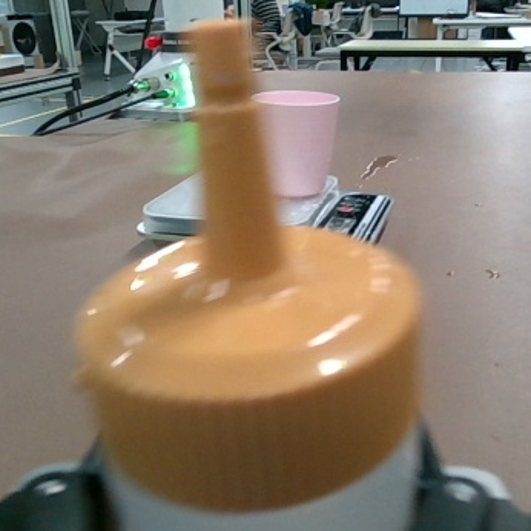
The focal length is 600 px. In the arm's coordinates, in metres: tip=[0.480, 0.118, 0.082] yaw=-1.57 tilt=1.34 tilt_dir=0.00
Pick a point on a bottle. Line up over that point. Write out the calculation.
Bottle: pixel (257, 364)
Going straight down, the gripper lands: below the image
Error right in the image ≈ 0.004 m
Error up in the image ≈ -0.059 m, after correcting for the viewing angle (in raw pixels, the point is above the landing spot)
Image right, in the arm's axes = (cos(yaw), sin(yaw)) = (cos(-1.57), sin(-1.57)) = (0.001, -1.000)
Image up, in the arm's axes = (-sin(yaw), cos(yaw)) = (1.000, 0.001)
Move = error right × image right + error up × image up = 0.004 × (0.001, -1.000) + (-0.059) × (1.000, 0.001) = (-0.059, -0.004) m
Target = tip + move = (0.480, 0.118) + (-0.059, -0.004) = (0.421, 0.114) m
Length of the move = √((-0.059)² + (-0.004)²) = 0.059 m
Already lined up (within 0.02 m)? 0.059 ≥ 0.02, so no
